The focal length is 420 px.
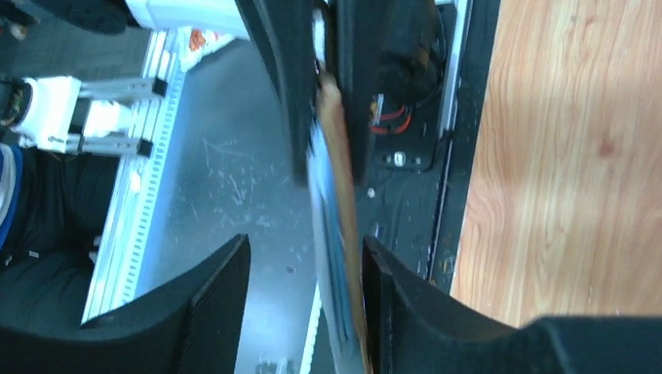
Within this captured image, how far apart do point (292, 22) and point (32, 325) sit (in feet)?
3.141

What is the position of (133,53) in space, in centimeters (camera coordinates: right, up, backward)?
(-108.2, 73.2, -226.2)

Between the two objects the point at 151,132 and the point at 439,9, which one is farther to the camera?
the point at 151,132

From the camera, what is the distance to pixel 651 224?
35.2 cm

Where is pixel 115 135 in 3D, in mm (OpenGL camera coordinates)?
(-404, 96, -776)

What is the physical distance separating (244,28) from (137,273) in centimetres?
47.9

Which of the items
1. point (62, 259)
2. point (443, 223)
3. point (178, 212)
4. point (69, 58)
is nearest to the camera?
point (443, 223)

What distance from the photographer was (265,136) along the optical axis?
0.588 metres

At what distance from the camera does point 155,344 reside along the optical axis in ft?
0.214

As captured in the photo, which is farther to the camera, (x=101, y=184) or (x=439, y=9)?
(x=101, y=184)

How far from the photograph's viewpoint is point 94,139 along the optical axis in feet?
2.560

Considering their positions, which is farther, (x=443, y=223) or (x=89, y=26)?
(x=443, y=223)

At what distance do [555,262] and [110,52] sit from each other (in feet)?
8.664

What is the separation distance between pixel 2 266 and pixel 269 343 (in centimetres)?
71.0

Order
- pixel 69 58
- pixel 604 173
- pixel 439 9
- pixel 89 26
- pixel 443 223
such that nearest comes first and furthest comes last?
1. pixel 89 26
2. pixel 604 173
3. pixel 443 223
4. pixel 439 9
5. pixel 69 58

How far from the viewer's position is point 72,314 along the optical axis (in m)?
0.782

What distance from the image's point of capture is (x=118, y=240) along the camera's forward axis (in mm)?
711

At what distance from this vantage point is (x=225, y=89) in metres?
0.652

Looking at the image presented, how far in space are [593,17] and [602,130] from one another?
0.116 m

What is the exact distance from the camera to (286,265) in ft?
1.728

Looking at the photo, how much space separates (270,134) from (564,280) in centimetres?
39.2

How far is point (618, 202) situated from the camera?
0.367 metres

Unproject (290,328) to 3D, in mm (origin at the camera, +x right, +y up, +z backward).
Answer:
(-50, -171, -505)
